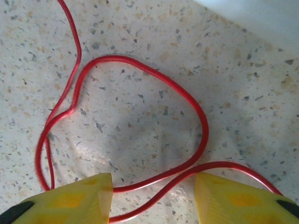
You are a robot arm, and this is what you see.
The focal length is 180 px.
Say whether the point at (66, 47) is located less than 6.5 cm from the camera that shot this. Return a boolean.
false
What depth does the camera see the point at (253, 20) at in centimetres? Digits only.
8
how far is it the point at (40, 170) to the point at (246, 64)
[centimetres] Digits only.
13
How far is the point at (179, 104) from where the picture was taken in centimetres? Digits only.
9
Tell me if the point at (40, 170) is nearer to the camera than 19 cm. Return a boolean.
true
